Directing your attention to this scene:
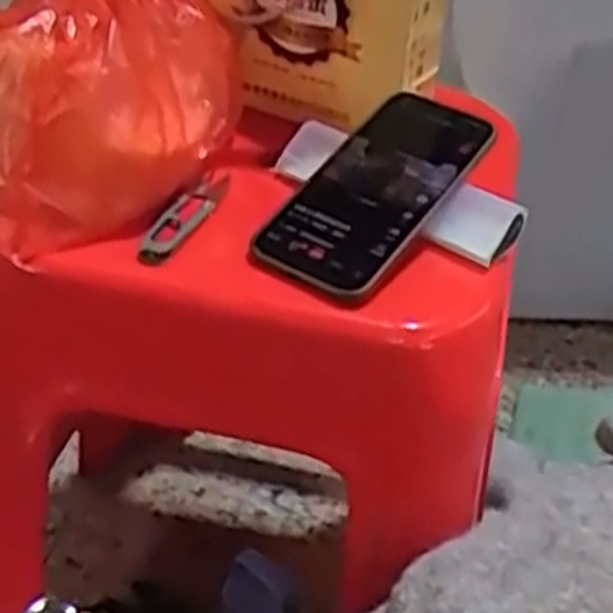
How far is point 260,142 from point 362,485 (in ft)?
0.78

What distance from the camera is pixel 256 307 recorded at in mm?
522

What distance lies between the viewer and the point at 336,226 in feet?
1.79

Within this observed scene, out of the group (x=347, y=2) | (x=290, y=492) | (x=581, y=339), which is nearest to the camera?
(x=347, y=2)

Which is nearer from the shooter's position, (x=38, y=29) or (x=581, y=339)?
(x=38, y=29)

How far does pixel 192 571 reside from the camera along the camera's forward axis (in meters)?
0.96

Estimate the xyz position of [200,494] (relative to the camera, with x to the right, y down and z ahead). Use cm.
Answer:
(-10.6, 18.8, 102.5)

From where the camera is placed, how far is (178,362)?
54.6cm

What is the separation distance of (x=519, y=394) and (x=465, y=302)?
64.1 cm

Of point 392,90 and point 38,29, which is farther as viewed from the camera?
point 392,90

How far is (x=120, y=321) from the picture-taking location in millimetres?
549

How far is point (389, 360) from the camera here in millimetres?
516

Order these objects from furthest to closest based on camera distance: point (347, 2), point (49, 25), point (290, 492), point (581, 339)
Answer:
1. point (581, 339)
2. point (290, 492)
3. point (347, 2)
4. point (49, 25)

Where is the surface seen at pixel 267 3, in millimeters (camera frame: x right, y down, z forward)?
(-24, -186, 614)

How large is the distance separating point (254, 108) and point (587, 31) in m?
0.48

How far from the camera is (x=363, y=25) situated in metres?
0.60

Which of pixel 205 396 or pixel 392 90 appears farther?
pixel 392 90

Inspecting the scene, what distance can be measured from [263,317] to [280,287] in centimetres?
1.9

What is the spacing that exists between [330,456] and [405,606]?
9.1 cm

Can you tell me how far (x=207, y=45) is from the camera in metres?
0.58

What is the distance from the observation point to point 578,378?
1.18 m

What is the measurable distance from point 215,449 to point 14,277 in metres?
0.54

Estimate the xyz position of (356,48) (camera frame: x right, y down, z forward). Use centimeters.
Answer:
(3.1, -15.8, 61.0)
